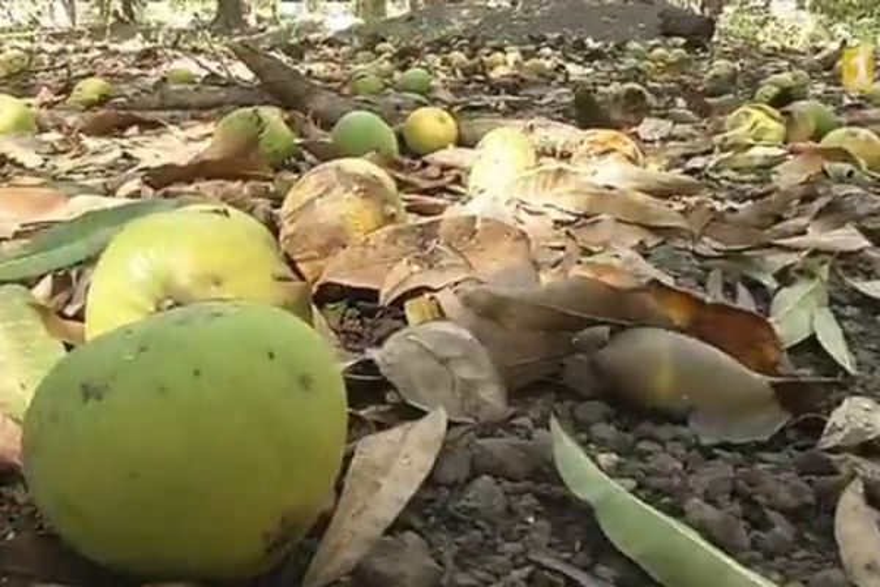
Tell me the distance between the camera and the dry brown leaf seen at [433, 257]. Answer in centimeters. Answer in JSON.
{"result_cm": 111.5}

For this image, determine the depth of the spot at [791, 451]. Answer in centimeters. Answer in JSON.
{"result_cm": 95.3}

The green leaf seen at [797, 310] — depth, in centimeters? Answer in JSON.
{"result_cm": 112.4}

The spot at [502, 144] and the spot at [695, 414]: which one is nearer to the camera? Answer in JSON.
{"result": "spot at [695, 414]"}

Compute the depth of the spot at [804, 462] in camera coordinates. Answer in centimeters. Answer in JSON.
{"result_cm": 93.7}

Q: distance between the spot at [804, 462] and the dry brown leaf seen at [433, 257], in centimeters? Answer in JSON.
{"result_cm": 25.4}

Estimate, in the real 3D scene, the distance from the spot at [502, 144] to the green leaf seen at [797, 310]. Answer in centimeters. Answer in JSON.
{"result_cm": 32.2}

